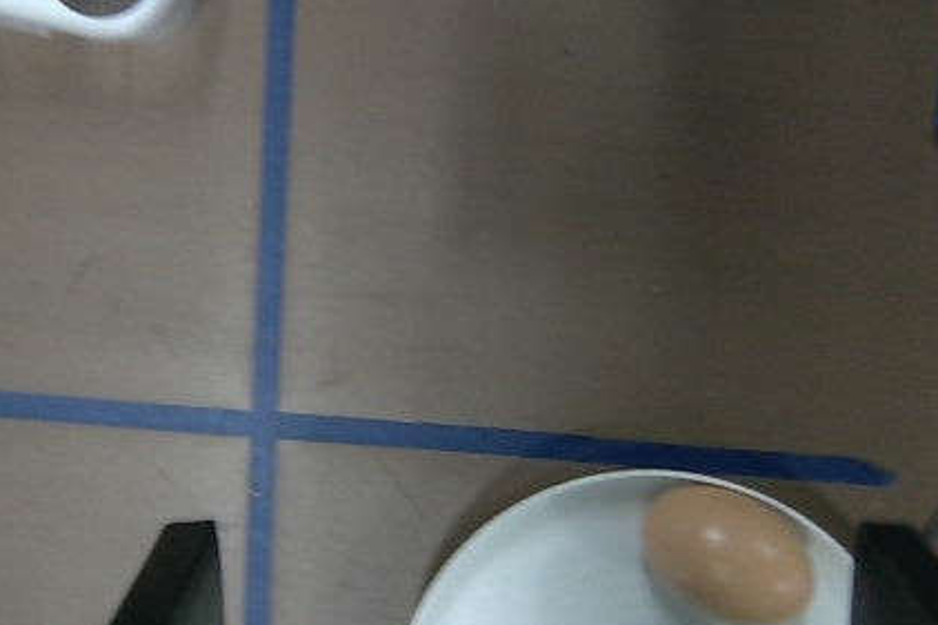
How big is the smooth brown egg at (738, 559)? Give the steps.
Real size ≈ 6.0 cm
Edges: (649, 508), (809, 600)
Size in pixels = sqrt((809 - 649)^2 + (600 - 508)^2) = 185 px
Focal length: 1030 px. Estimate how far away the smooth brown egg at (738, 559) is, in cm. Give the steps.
Distance = focal length * real size / size in pixels = 1030 * 6.0 / 185 = 33.4 cm
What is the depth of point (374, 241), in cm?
37.0
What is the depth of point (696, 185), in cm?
36.4
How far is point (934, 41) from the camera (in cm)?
35.8
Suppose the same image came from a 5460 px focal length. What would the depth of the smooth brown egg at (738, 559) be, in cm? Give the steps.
Distance = focal length * real size / size in pixels = 5460 * 6.0 / 185 = 177.1 cm
